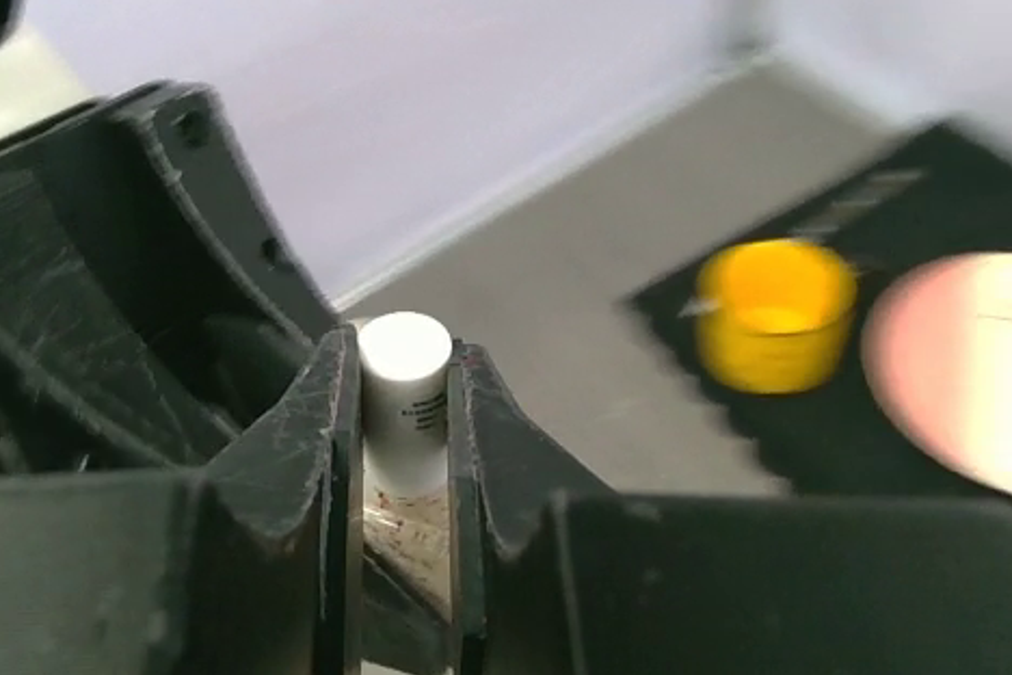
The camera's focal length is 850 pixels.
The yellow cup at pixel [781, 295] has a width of 10.7 cm.
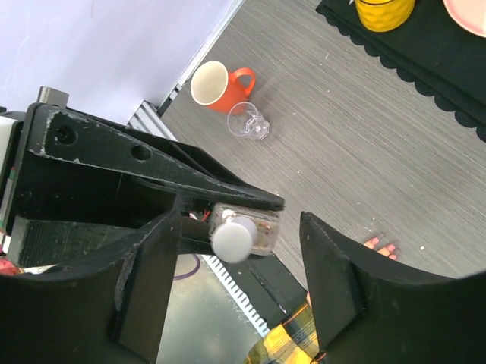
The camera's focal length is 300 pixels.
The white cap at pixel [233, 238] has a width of 2.1 cm.
